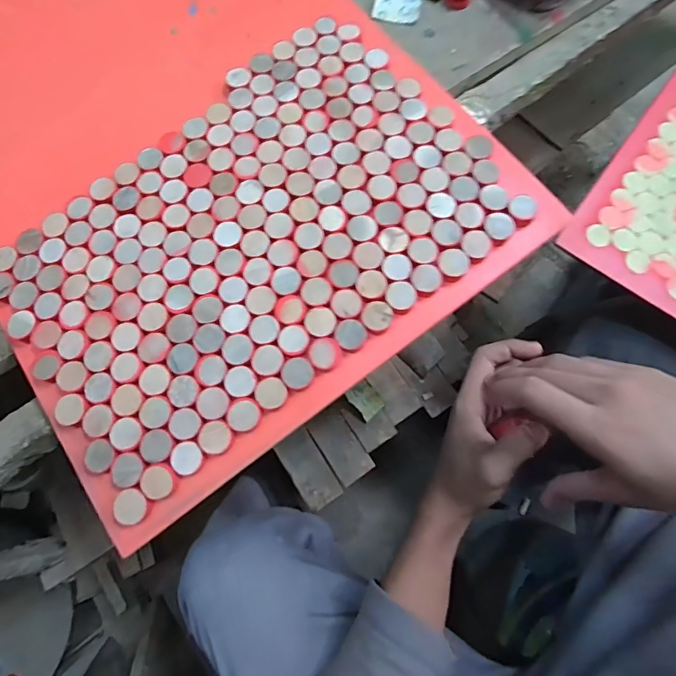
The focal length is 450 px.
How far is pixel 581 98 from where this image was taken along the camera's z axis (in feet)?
2.287

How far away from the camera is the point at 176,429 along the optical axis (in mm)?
309

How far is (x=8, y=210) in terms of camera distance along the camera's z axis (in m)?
0.365

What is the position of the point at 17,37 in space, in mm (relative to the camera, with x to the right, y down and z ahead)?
(-314, -296, 433)

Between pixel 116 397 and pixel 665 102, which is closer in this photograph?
pixel 116 397

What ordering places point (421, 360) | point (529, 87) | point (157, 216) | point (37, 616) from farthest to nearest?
point (37, 616)
point (421, 360)
point (529, 87)
point (157, 216)

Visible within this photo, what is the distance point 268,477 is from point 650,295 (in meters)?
0.548

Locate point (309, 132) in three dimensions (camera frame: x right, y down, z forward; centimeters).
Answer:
(-2.3, -16.9, 35.8)

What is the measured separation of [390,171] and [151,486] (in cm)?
28.3

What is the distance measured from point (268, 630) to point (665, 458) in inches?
12.35

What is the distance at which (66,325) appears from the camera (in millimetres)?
334

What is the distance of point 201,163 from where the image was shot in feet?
1.180

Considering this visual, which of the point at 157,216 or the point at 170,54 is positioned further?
the point at 170,54

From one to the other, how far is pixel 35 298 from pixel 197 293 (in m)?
0.125

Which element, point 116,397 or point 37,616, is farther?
point 37,616

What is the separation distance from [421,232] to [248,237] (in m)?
0.131

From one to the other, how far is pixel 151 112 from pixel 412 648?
0.472 meters

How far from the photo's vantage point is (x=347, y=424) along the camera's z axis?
2.060ft

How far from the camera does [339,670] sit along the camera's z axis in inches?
13.15

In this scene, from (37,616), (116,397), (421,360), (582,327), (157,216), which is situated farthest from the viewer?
(37,616)

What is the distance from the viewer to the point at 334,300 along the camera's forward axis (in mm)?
321

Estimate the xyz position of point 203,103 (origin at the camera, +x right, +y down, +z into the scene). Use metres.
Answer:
(-0.116, -0.205, 0.381)

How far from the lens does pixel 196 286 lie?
0.332 m
